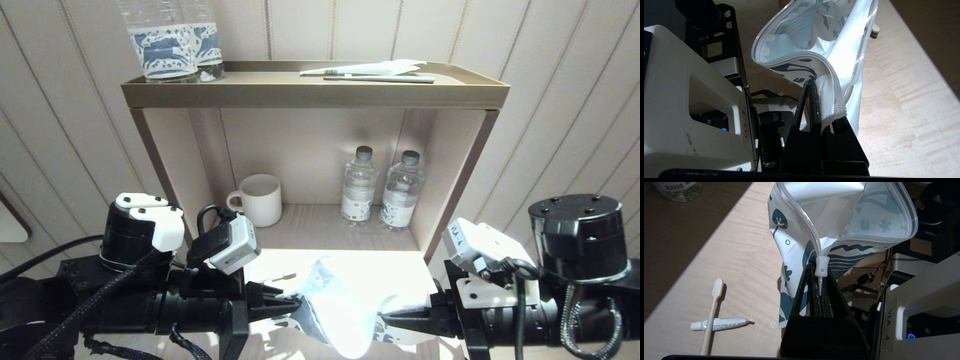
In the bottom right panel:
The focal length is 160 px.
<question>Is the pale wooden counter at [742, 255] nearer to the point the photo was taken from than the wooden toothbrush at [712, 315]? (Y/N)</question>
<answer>N</answer>
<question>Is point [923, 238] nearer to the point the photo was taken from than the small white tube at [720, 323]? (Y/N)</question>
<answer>N</answer>
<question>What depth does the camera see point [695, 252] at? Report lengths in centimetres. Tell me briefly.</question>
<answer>From the viewpoint of this photo, point [695, 252] is 24.1cm away.</answer>
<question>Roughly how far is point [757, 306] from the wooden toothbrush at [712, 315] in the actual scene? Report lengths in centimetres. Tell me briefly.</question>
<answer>The distance separating point [757, 306] and the wooden toothbrush at [712, 315] is roughly 5.3cm.</answer>
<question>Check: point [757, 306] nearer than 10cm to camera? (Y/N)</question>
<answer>N</answer>
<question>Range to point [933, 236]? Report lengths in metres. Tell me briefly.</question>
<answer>The range from the camera to point [933, 236] is 0.428m.</answer>
